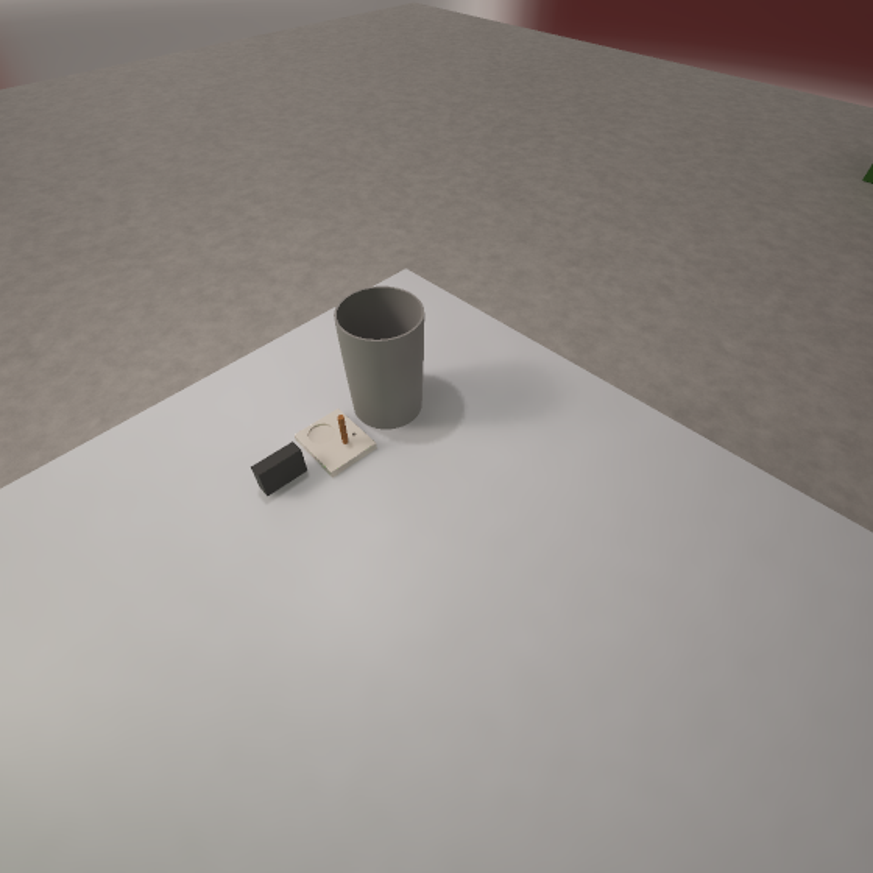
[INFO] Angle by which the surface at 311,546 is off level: 0°
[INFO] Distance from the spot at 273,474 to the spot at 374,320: 225 mm
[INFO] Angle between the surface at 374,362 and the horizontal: 88°
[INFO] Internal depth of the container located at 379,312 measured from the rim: 141 mm
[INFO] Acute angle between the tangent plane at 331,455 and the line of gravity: 89°
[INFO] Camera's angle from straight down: 40°
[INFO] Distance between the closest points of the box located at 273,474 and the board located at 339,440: 16 mm
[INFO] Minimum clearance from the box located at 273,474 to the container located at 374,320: 94 mm
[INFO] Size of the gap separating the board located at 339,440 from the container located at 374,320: 12 mm
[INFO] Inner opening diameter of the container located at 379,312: 96 mm
